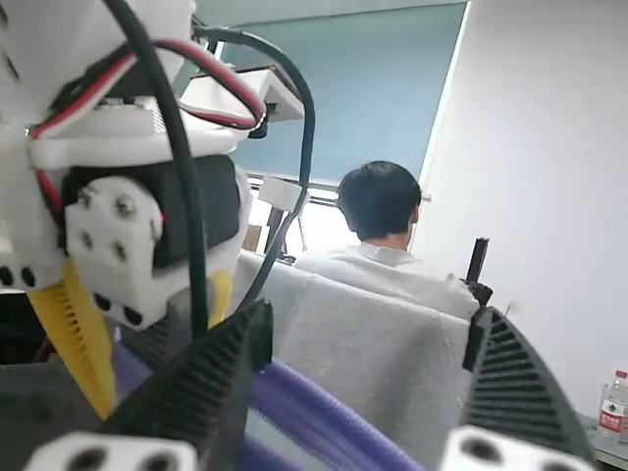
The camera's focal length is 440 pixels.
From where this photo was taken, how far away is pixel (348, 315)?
Somewhere near 0.551 m.
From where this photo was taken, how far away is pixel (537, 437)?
Somewhere near 0.077 m.
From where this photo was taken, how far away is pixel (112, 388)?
Somewhere near 0.142 m.
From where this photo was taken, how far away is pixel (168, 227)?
Somewhere near 0.117 m.
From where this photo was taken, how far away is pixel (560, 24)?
Somewhere near 1.945 m.
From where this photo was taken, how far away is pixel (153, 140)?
Somewhere near 0.116 m.
